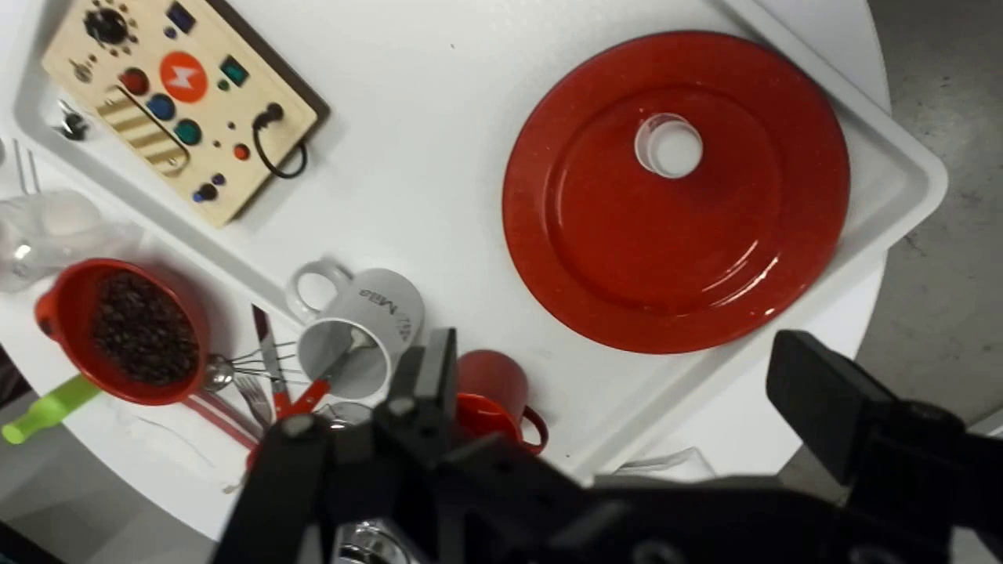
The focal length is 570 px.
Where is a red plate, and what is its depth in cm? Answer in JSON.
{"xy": [663, 263], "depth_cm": 48.4}
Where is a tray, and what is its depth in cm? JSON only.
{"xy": [433, 87], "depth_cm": 46.3}
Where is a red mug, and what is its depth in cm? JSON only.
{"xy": [492, 386], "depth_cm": 49.8}
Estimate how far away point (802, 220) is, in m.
0.440
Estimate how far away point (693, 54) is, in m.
0.408
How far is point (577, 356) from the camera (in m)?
0.538
